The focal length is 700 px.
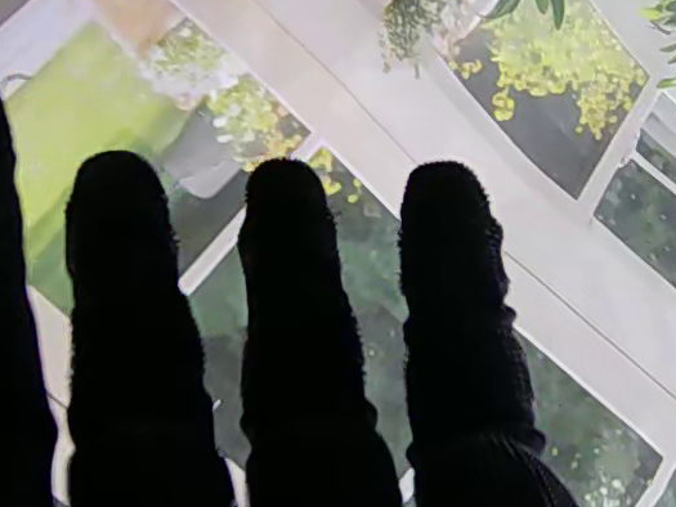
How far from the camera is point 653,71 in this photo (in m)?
0.683

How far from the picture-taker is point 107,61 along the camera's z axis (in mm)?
481

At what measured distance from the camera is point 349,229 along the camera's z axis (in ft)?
1.735

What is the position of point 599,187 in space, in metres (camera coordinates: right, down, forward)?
(0.225, -0.060, 0.632)

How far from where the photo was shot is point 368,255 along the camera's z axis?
53.4cm

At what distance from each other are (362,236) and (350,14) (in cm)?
17.3

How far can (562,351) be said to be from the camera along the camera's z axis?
58.5cm

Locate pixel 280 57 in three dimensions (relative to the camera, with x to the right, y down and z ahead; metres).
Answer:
(-0.044, -0.148, 0.515)

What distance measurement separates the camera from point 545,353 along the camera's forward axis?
1.902 ft

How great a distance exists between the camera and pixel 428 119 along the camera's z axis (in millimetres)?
563

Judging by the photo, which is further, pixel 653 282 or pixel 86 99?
pixel 653 282

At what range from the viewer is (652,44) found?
0.687m

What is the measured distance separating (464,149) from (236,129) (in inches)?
7.54

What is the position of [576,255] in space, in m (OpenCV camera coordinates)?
(0.195, -0.001, 0.609)

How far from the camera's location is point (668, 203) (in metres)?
0.658

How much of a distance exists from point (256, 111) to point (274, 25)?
69mm

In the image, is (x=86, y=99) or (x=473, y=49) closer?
(x=86, y=99)

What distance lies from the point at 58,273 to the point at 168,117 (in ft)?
0.436

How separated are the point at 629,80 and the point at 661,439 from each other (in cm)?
31.4

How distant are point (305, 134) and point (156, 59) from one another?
0.123 meters
